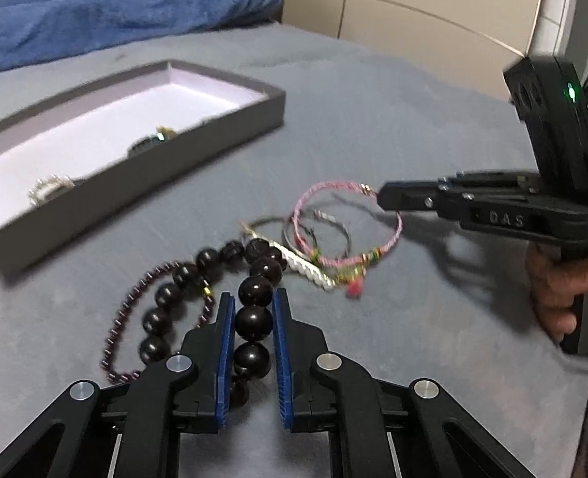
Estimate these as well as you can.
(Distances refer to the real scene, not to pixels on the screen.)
Question: I'd like to know the distance between the spot at pixel (298, 180) and the spot at pixel (119, 145). Tell me briefly.
Answer: Approximately 6.4 inches.

Question: How much deeper does the spot at pixel (298, 180) sit in the image than the spot at pixel (33, 340)? Tell me briefly.
Answer: The spot at pixel (298, 180) is 5.2 inches farther back.

Question: need distance the spot at pixel (23, 141) to the spot at pixel (282, 324)
Tell me briefly.
Answer: Roughly 12.7 inches.

Question: How far is the spot at pixel (119, 145) from where the picture was taken? Tell me briefly.
Answer: Depth: 9.6 inches.

